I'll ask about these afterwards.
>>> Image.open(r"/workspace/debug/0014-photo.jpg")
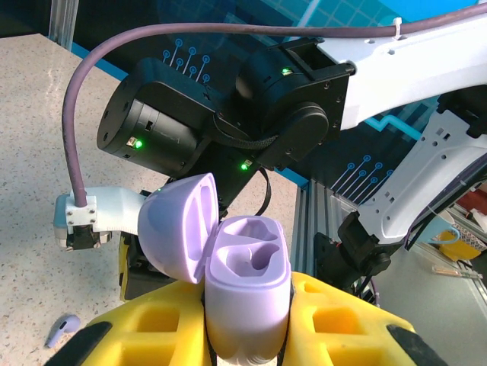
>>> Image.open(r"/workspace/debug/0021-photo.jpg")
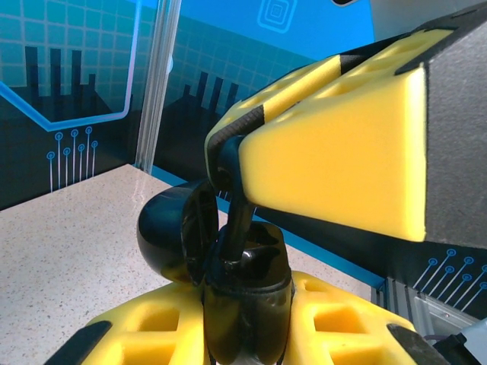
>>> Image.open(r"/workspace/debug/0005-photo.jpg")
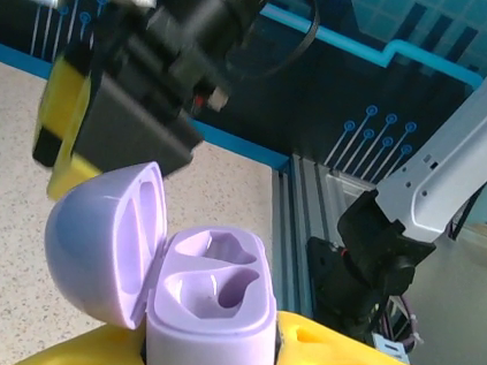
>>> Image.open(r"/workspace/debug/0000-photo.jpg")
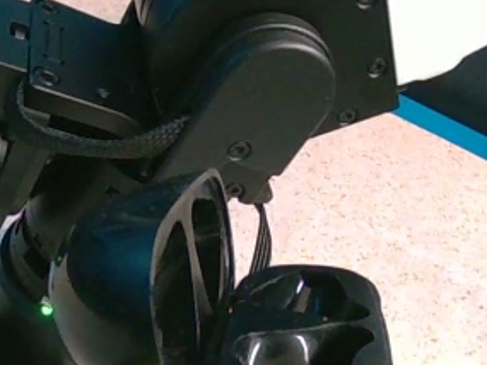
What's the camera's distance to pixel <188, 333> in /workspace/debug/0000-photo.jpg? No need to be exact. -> 3 in
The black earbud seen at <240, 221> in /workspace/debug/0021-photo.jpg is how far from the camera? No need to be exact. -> 3 in
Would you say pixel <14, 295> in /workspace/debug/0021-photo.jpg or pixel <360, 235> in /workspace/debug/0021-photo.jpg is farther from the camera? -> pixel <360, 235> in /workspace/debug/0021-photo.jpg
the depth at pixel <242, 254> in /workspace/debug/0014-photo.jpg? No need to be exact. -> 3 in
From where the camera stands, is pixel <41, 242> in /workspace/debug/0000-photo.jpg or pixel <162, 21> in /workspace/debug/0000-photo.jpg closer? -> pixel <162, 21> in /workspace/debug/0000-photo.jpg
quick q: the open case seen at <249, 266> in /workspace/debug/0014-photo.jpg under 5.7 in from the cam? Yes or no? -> yes
